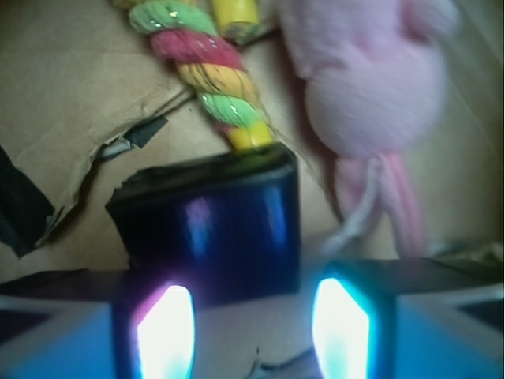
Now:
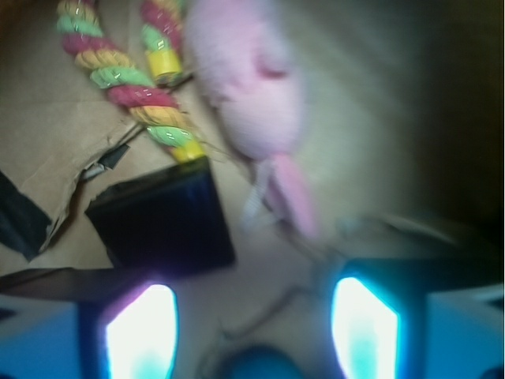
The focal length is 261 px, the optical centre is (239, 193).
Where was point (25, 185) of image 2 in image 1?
[22, 158]
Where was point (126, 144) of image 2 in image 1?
[164, 116]
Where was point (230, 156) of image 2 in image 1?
[298, 148]
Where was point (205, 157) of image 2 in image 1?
[282, 145]
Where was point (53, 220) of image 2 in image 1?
[56, 208]
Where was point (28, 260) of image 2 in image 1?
[19, 256]
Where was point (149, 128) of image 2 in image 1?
[204, 96]
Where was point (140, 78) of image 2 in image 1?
[204, 23]
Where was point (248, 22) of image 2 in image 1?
out of view
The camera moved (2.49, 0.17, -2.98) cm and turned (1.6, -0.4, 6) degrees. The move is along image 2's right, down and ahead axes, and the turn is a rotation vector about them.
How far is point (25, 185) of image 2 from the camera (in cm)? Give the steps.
Same point in image 1: (22, 158)
Lens distortion: too large to triangulate
Depth ~ 11.6 cm
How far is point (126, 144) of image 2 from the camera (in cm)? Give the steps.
Same point in image 1: (164, 116)
Lens distortion: small
Without the rotation = (164, 116) rotated by (-1.6, 0.4, -6) degrees = (159, 132)
Disparity in x = 159 - 126 = 33 px
Pixels from centre = 159 - 239 = -80 px
Depth = (focal length * move right - pixels from centre * move ahead) / disparity = (261 * 2.49 - (-80) * (-2.98)) / 33 = (649.89 - 238.4) / 33 = 411.49 / 33 = 12.5 cm
